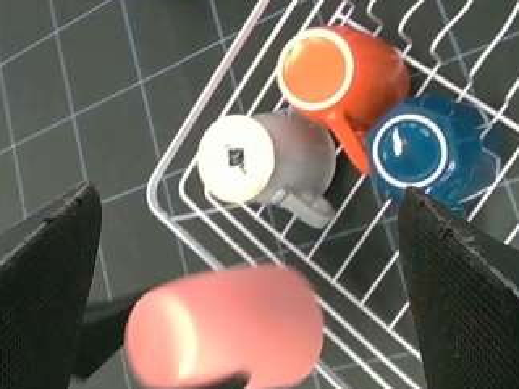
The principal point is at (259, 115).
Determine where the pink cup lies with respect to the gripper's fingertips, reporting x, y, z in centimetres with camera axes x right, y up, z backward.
-2.4, -9.5, -18.8
